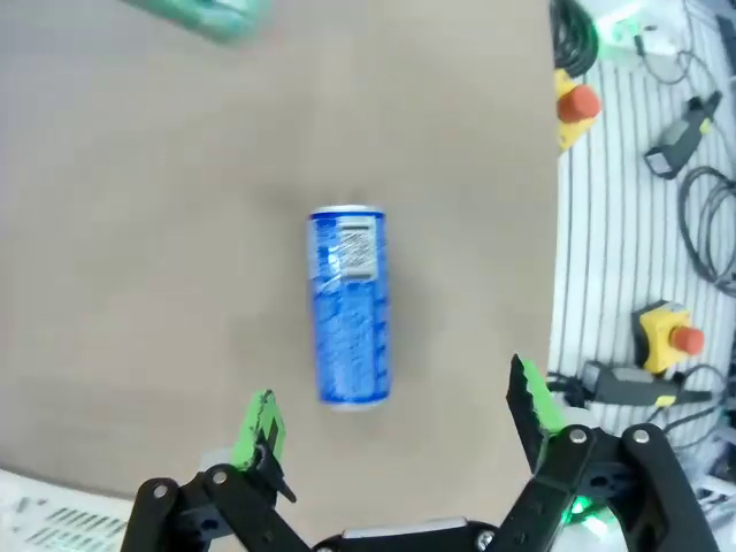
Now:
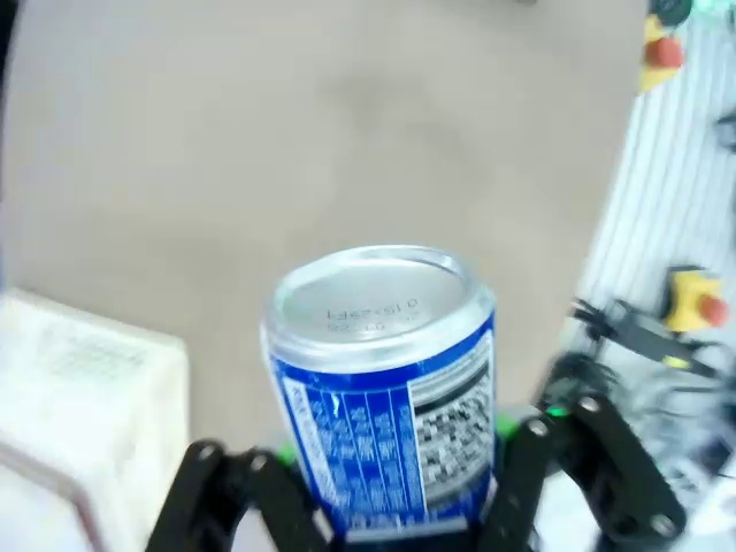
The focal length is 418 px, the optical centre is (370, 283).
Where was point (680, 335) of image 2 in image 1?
[662, 373]
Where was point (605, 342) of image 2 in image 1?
[586, 405]
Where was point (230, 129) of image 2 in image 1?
[153, 281]
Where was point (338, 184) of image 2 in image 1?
[272, 323]
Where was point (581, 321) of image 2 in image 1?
[555, 393]
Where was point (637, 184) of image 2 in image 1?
[581, 242]
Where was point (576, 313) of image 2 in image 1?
[549, 386]
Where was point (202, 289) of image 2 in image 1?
[157, 448]
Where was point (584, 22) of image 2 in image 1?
[492, 95]
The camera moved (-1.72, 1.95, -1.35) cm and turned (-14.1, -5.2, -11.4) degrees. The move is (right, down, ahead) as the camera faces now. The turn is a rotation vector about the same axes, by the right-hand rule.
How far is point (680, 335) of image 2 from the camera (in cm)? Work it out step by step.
In image 1: (662, 373)
Lens distortion: too large to triangulate
Depth: about 48.1 cm
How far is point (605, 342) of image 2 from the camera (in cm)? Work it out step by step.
In image 1: (586, 405)
Lens distortion: too large to triangulate
Depth: about 49.8 cm
